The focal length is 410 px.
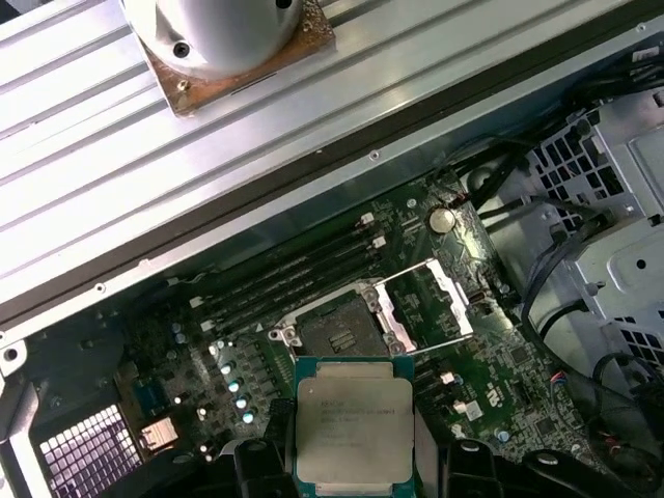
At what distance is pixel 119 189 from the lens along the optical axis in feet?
1.184

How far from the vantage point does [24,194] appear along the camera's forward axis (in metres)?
0.361

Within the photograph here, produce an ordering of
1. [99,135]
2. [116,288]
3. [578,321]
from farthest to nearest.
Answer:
[99,135], [578,321], [116,288]

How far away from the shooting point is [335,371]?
0.506 ft

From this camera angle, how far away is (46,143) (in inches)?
14.33

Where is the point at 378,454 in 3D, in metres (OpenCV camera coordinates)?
(0.017, 0.073, 0.148)

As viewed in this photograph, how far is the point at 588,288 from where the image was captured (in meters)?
0.248

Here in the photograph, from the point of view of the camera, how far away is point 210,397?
0.326m

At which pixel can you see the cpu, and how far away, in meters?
(353, 432), 0.149 meters

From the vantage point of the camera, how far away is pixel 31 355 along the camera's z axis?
0.195 meters

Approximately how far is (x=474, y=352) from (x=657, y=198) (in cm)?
16.0

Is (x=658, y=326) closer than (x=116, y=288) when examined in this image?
No

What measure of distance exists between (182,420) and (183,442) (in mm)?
18

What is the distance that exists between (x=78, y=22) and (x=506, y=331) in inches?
18.23

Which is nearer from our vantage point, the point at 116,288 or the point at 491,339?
the point at 116,288

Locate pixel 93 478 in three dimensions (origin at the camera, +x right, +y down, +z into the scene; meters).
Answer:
(-0.139, 0.133, 0.240)

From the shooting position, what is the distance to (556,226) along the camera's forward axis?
343 millimetres

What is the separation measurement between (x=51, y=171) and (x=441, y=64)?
14.16 inches
